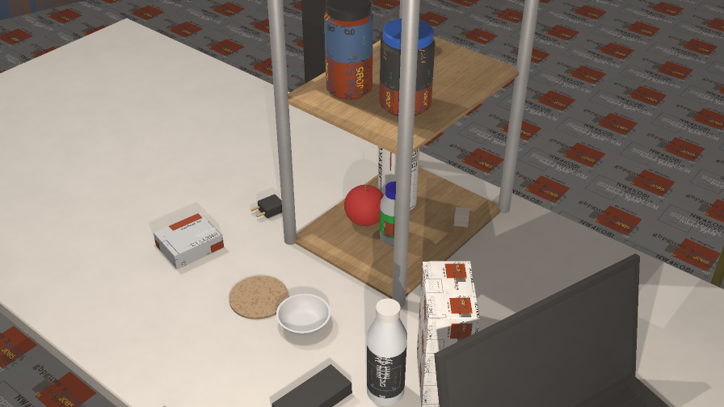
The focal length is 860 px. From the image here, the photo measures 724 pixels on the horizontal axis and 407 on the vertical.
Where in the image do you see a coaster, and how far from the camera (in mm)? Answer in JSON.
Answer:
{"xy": [258, 296], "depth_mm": 1290}

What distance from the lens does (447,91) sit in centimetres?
124.2

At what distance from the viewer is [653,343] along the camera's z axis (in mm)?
1224

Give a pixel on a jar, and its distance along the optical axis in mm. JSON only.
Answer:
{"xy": [393, 67], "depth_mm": 1140}

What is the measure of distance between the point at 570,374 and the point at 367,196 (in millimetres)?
450

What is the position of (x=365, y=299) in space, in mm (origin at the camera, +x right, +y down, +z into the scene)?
(5, 144, 1292)

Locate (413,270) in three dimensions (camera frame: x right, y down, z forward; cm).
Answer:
(7.9, 10.5, 133.3)

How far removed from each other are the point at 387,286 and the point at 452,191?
0.263m

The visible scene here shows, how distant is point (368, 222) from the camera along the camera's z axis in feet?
4.555

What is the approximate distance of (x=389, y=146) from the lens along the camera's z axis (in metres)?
1.133

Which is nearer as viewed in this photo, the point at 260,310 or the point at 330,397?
the point at 330,397

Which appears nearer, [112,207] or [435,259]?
[435,259]

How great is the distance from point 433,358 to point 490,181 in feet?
6.269

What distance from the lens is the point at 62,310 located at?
1272 mm

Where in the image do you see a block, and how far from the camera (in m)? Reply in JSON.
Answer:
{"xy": [461, 216], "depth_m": 1.403}

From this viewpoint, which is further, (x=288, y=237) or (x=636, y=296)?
(x=288, y=237)

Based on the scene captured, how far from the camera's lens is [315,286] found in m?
1.314

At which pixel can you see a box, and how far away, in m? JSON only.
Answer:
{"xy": [188, 240], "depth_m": 1.353}

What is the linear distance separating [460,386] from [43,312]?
0.652m

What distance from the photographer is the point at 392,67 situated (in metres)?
1.141

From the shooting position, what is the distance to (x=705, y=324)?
1.254 meters
